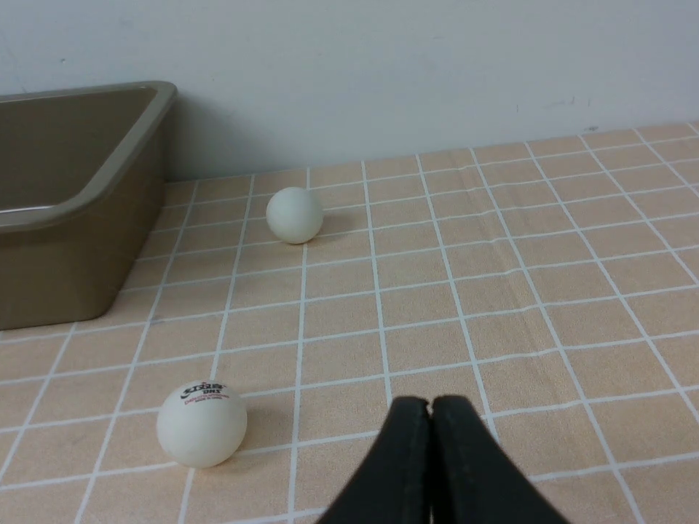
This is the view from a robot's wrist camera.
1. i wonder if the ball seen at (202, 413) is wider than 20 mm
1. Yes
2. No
1
